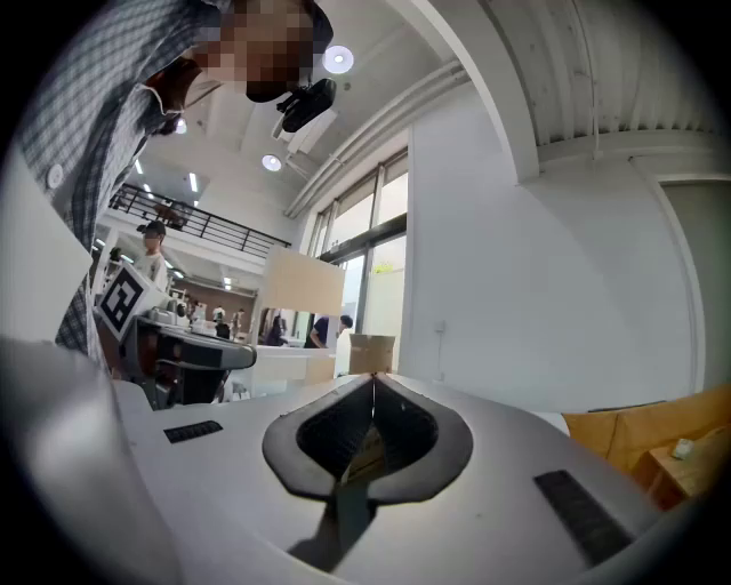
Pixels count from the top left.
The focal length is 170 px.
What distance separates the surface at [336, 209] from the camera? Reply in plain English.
I'd estimate 427 centimeters.
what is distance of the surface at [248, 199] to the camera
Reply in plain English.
Estimated at 430 centimeters.
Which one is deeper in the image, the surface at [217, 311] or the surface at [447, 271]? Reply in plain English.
It's the surface at [217, 311].
